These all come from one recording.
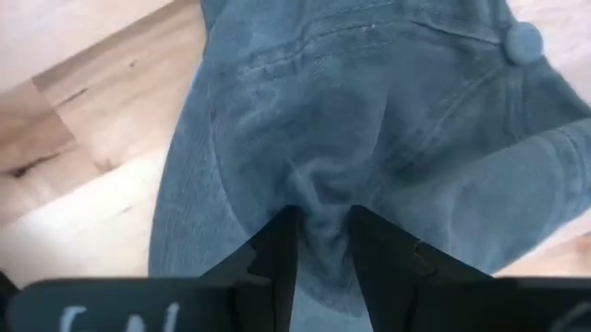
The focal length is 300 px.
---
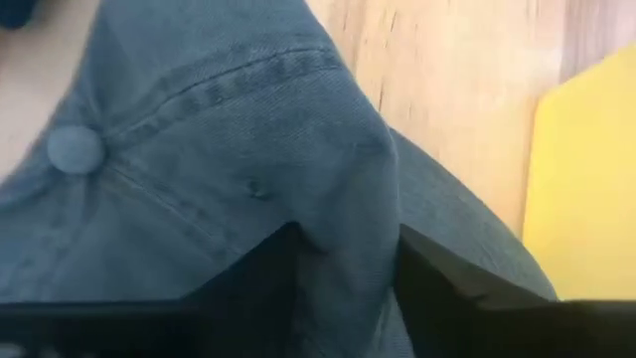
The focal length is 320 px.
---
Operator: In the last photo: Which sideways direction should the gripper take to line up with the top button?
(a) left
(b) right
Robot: a
